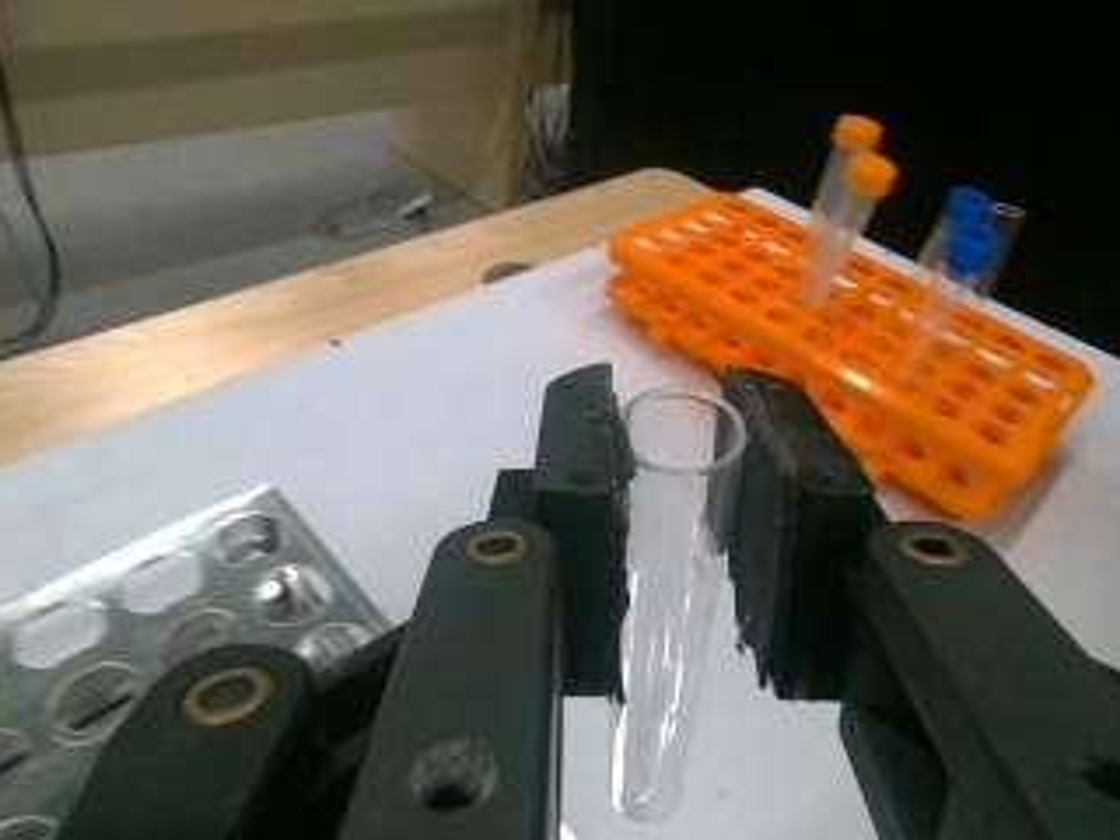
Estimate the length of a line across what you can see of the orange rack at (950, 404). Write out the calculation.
Physical size ≈ 24.2 cm
Opposite edges: (613, 238), (1045, 454)
Apparent size = √((1045 - 613)² + (454 - 238)²) = 483 px
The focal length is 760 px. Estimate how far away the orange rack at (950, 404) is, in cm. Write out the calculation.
Distance = focal length × physical size / apparent size = 760 × 24.2 / 483 = 38.1 cm
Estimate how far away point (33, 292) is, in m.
1.408
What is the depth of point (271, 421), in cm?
35.0
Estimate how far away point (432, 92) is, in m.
1.677
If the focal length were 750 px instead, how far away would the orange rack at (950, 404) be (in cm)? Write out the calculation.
Distance = focal length × physical size / apparent size = 750 × 24.2 / 483 = 37.6 cm
